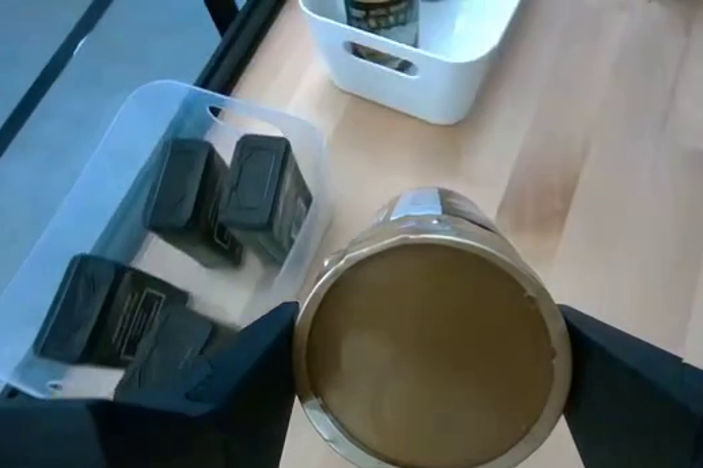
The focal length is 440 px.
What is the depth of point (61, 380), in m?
0.223
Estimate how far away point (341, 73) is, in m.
0.342
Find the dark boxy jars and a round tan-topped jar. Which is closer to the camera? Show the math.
Dark boxy jars: at (265, 197), depth: about 24.3 cm
Round tan-topped jar: at (424, 360), depth: about 8.9 cm
Comparison: 8.9 < 24.3
Closer to the camera: round tan-topped jar
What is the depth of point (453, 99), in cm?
30.7
